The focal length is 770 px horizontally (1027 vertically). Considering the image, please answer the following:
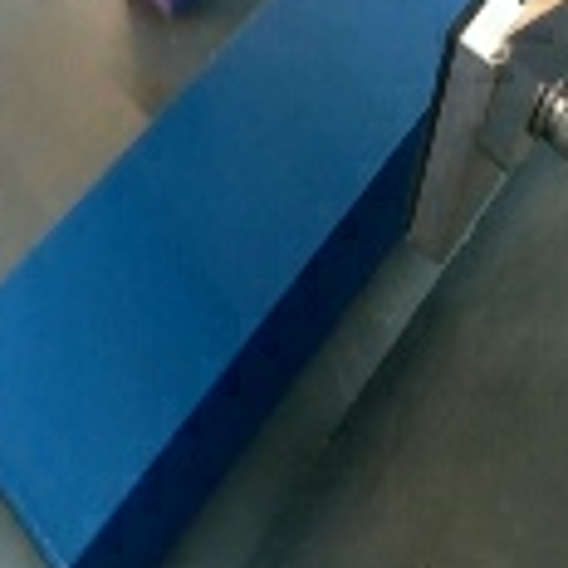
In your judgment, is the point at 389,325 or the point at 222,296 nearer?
the point at 222,296

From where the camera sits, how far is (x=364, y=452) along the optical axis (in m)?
0.140

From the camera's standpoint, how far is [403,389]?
5.73 inches

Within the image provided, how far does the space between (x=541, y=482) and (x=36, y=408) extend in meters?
0.076

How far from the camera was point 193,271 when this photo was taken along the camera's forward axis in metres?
0.131

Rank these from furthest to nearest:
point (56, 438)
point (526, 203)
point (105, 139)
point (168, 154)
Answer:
point (105, 139)
point (526, 203)
point (168, 154)
point (56, 438)

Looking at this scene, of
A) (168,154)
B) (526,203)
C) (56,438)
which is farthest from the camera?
(526,203)

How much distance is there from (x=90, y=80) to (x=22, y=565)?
93 mm

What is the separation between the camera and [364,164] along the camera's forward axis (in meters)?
0.141

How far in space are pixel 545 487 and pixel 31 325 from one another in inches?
3.20

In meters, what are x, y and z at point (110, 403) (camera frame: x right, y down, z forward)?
(-0.028, 0.014, 0.121)

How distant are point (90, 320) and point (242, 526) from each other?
0.047 m

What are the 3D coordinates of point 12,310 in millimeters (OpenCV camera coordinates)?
(-46, 3, 126)

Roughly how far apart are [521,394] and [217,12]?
11.8cm

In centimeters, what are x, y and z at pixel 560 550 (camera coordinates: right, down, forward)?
(3.5, 2.5, 10.2)

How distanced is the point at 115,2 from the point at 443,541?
0.466 feet

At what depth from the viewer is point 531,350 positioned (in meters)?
0.131

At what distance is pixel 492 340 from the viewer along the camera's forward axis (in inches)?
5.50

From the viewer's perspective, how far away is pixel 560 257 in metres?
0.144

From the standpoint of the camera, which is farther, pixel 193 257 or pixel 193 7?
pixel 193 7

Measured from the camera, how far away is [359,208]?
142 mm

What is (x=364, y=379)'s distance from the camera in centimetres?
16.5

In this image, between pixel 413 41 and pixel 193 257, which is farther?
pixel 413 41
